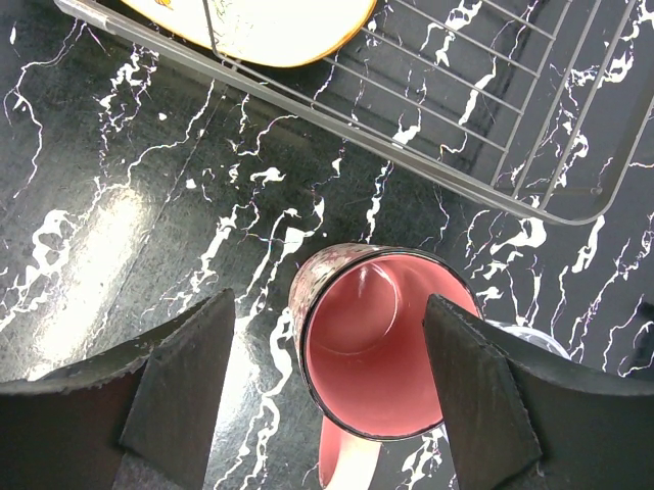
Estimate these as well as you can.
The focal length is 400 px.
Prompt: Say the depth of point (458, 52). Round it.
Response: approximately 30 centimetres

Prompt: For this photo, is point (62, 278) or point (346, 270) closer to the camera?
Response: point (346, 270)

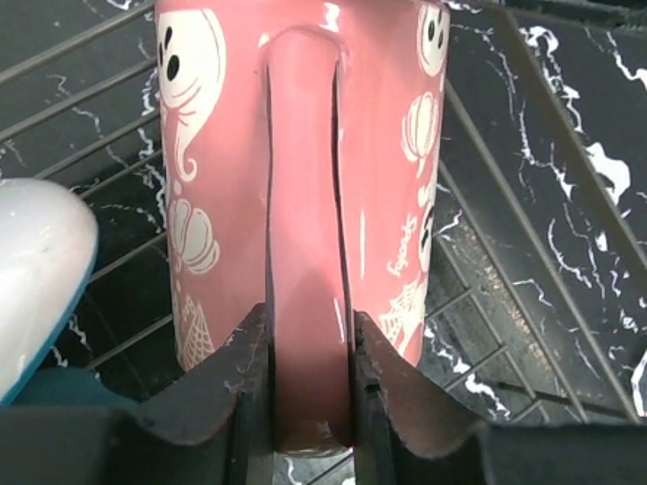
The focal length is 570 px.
Prompt: Say the depth of point (599, 114). Round it.
Response: approximately 30 centimetres

Prompt: For this photo, is point (223, 249) or point (458, 315) closer to the camera?
Response: point (223, 249)

